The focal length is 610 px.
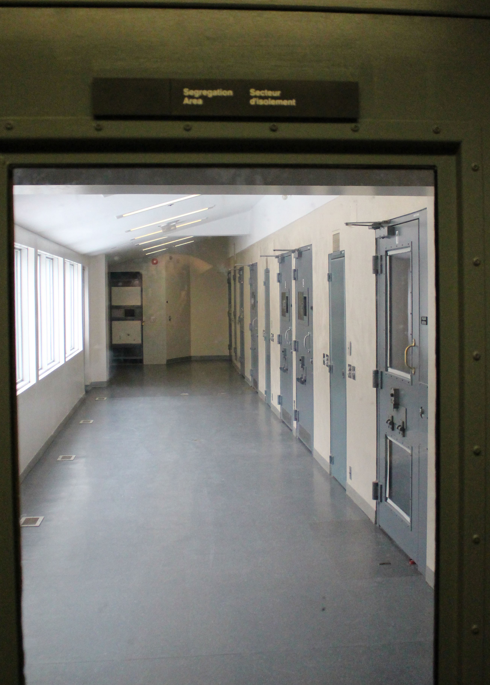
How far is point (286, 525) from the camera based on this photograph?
4947 millimetres

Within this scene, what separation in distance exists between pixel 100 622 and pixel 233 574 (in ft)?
3.08

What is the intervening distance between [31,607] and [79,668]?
2.61ft

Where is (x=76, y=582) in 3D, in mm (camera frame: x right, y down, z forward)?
(-1099, 1568, 4030)

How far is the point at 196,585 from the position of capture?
13.0 ft

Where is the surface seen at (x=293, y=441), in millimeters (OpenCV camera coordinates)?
(632, 1290, 8000)

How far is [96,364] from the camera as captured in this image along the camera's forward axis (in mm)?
13166

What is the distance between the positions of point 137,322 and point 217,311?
280 centimetres

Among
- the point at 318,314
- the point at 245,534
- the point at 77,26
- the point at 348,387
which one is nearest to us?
the point at 77,26

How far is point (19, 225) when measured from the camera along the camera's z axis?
6270mm

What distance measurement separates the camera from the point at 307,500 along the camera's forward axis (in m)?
5.60

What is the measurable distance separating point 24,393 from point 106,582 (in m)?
3.05

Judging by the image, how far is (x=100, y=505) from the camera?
18.1ft

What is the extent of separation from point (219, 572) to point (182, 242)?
42.1 ft

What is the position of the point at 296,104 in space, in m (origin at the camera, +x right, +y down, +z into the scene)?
(0.10, -0.47, 1.19)

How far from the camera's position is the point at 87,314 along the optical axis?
1239 cm

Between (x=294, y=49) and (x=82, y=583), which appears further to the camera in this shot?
(x=82, y=583)

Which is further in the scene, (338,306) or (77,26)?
(338,306)

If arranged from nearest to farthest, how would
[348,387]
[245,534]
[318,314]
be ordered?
[245,534] < [348,387] < [318,314]

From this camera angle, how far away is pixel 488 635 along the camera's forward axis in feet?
4.12

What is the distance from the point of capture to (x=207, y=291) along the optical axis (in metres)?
18.4

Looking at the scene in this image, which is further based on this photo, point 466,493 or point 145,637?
point 145,637

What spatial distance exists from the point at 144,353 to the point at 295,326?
9.85 meters
